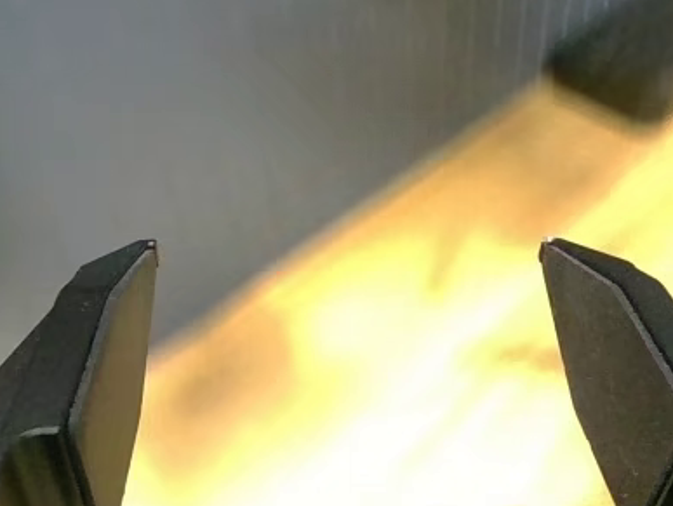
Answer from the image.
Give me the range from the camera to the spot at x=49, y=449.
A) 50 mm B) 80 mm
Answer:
B) 80 mm
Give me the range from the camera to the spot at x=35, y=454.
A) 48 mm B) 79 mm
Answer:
B) 79 mm
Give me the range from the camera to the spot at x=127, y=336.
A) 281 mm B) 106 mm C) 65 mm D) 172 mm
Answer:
B) 106 mm
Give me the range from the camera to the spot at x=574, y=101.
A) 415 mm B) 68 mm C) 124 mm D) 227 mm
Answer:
A) 415 mm
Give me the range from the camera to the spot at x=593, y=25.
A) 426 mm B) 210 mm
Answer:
A) 426 mm
